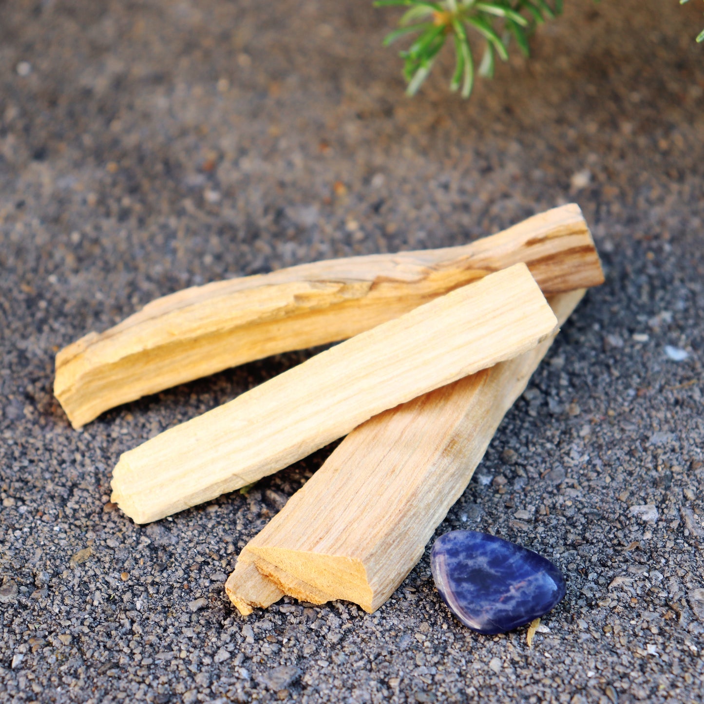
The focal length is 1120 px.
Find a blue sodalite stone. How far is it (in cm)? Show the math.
Pixel: (493, 580)
Edges: (430, 560), (558, 602)
Size in the image = √((558 - 430)² + (602 - 560)²) = 135 px
Actual size ≈ 2.1 cm
Distance from the camera = focal length × actual size / size in the image = 1120 × 2.1 / 135 = 17.4 cm
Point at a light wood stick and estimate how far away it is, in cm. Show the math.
Pixel: (303, 310)
Edges: (54, 381), (586, 234)
Size in the image = √((586 - 54)² + (381 - 234)²) = 552 px
Actual size ≈ 10.2 cm
Distance from the camera = focal length × actual size / size in the image = 1120 × 10.2 / 552 = 20.7 cm
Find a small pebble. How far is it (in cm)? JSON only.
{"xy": [279, 677], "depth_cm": 17.3}
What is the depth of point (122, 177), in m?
0.272
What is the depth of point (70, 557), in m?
0.191
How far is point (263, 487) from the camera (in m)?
0.203
